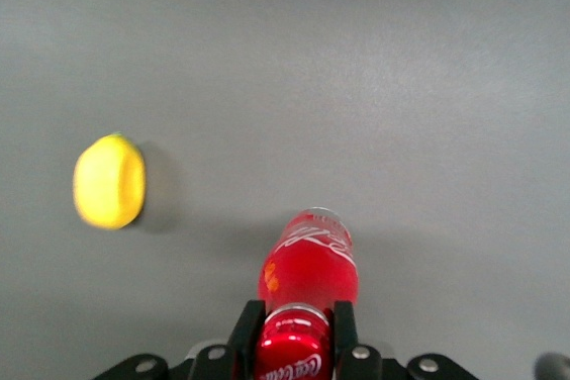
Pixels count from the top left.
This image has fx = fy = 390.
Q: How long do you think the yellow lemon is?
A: 0.082 metres
